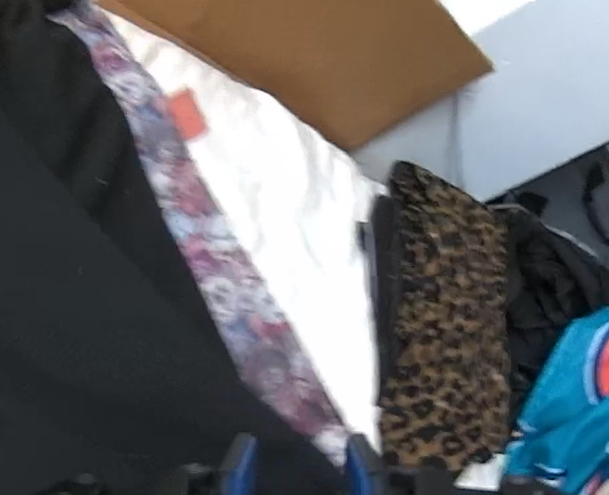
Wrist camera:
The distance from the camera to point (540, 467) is 20.8 in.
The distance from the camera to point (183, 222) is 13.9 in.
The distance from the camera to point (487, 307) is 19.9 in.
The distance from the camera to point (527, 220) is 25.4 in.
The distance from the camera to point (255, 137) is 18.4 in.
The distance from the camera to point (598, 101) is 19.2 in.
